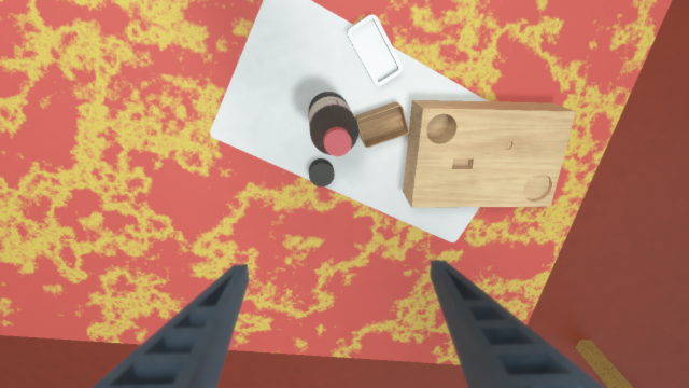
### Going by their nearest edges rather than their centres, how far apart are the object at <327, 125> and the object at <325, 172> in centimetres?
around 4 cm

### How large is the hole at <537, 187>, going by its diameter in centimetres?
around 4 cm

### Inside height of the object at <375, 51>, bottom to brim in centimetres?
around 1 cm

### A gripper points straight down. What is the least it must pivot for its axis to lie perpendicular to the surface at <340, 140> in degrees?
around 0°

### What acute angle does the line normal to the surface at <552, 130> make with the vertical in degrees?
around 0°

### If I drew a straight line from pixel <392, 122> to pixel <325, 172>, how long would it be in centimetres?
around 12 cm

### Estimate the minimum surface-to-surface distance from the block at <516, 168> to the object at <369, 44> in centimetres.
around 5 cm

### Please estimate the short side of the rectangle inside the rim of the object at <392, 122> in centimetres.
around 4 cm

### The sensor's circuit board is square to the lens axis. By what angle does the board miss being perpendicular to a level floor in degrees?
around 66°

